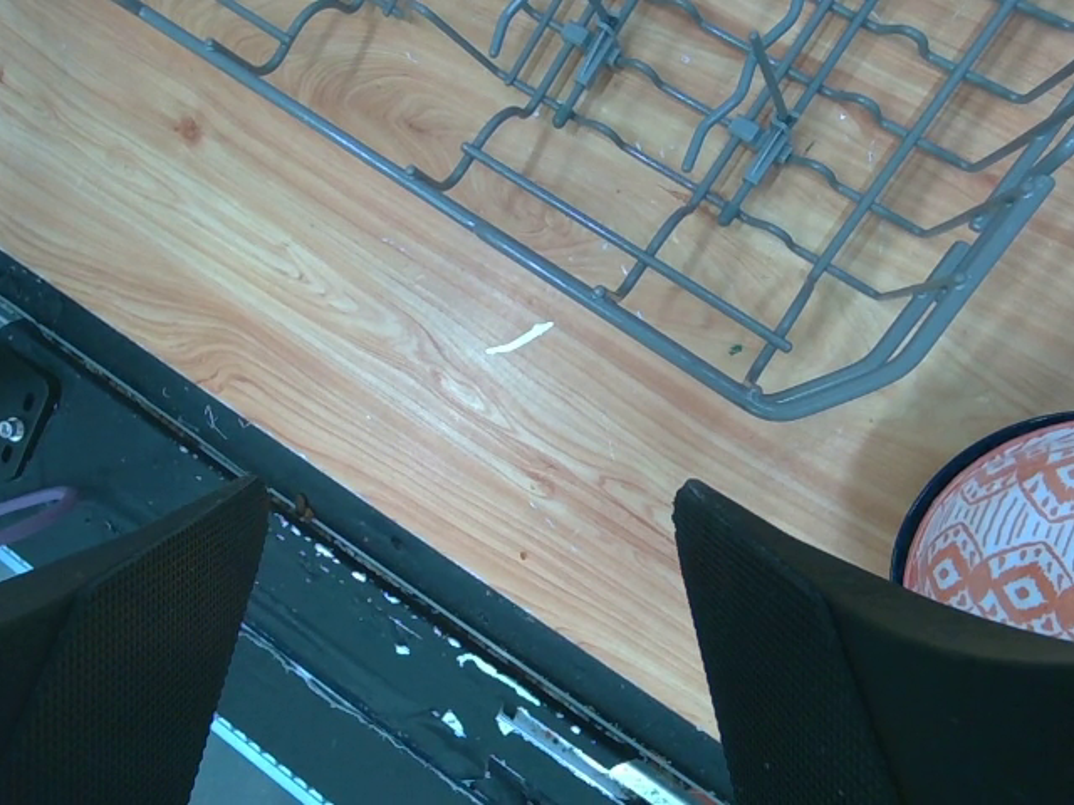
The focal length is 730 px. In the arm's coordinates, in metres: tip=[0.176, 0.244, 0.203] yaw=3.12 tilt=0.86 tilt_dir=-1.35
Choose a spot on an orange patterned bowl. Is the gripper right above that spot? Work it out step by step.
Orange patterned bowl: pixel (1059, 527)
Spot straight below the gripper: (597, 426)
Gap right in the image ~ 0.173 m
Gap up in the image ~ -0.031 m
Image right, in the arm's axes = (cos(yaw), sin(yaw)) = (cos(3.12), sin(3.12)) = (-1.000, 0.022)
Image up, in the arm's axes = (-sin(yaw), cos(yaw)) = (-0.022, -1.000)
Move = gap right * image right + gap up * image up = 0.173 * (-1.000, 0.022) + (-0.031) * (-0.022, -1.000) = (-0.172, 0.035) m
New position = tip + move = (0.176, 0.244) + (-0.172, 0.035) = (0.004, 0.279) m
Distance to move = sqrt((-0.172)**2 + 0.035**2) = 0.176 m
Lined up (within 0.02 m)? 0.176 >= 0.02, so no
